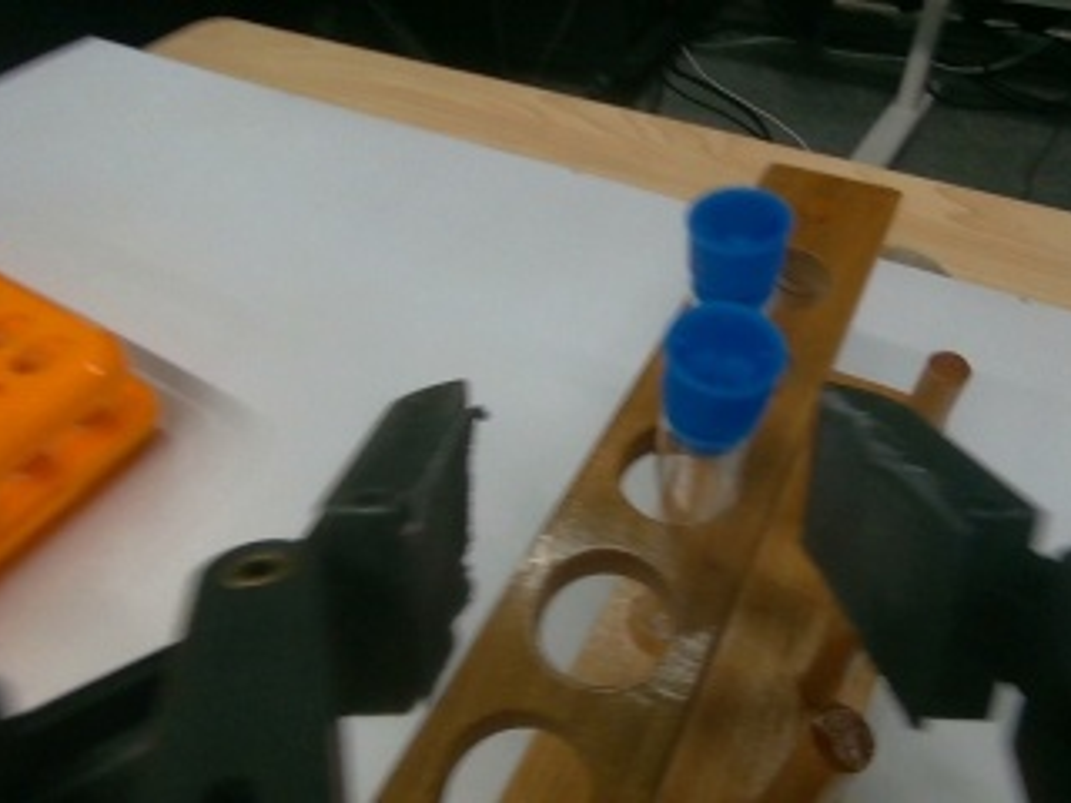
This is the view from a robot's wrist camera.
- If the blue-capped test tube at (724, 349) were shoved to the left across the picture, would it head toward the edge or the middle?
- The middle.
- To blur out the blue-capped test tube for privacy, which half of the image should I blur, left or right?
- Right.
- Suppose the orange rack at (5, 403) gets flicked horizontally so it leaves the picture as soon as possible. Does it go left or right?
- Left.
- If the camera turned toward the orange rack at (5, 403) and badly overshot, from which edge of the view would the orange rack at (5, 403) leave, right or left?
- Right.
